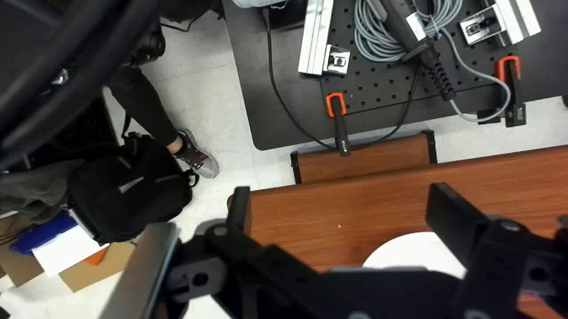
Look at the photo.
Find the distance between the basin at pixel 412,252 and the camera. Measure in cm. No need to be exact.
54 cm
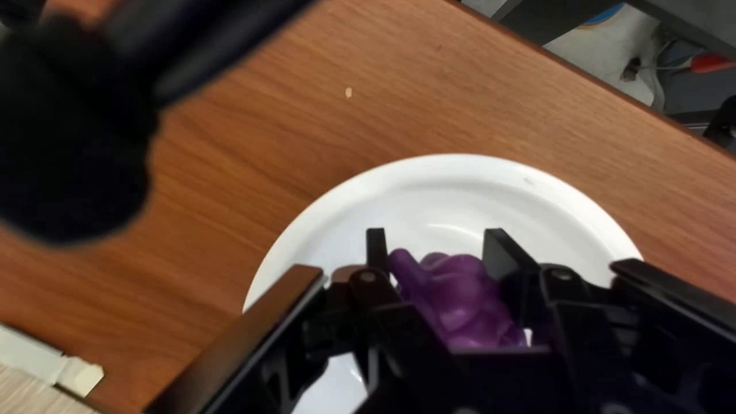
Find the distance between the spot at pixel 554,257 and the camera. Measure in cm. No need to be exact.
24 cm
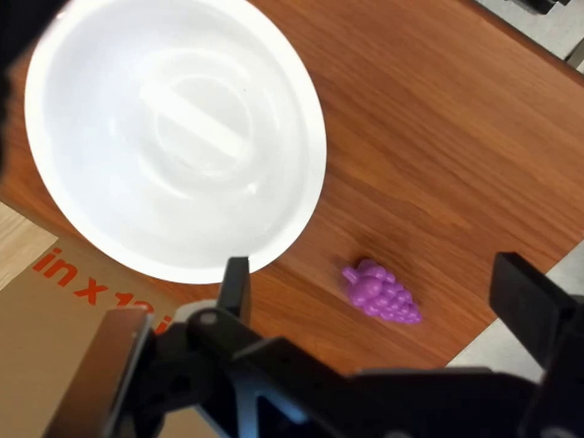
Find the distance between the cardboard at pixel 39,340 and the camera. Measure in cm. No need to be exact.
37 cm
